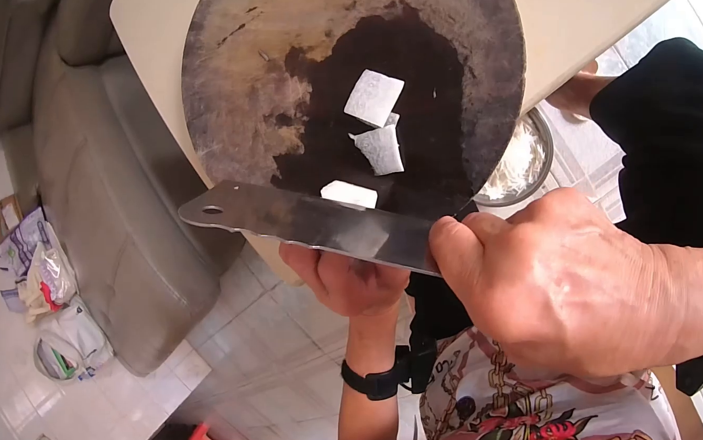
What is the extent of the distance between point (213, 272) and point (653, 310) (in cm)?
82.4

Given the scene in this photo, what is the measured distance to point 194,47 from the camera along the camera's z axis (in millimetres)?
260

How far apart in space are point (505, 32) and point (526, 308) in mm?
170

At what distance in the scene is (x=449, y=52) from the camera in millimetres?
183

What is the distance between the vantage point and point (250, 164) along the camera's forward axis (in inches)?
10.93

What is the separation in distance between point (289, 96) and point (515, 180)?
0.518 meters

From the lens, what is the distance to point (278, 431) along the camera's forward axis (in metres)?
1.638

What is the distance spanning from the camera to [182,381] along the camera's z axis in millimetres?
1464

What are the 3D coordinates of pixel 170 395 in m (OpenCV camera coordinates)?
(-1.098, 1.013, 1.472)

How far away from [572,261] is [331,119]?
18.9cm

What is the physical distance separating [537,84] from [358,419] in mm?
369

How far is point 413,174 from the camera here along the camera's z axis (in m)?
0.225

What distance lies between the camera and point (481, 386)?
28.7cm

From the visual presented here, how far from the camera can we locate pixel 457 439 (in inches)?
8.55

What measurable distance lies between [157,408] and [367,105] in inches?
86.85

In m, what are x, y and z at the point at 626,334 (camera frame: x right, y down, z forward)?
(0.102, 0.045, 0.083)

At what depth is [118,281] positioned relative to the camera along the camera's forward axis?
713mm

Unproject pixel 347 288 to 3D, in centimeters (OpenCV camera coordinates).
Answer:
(-0.3, 4.5, 21.1)

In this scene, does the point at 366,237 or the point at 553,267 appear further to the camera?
the point at 366,237
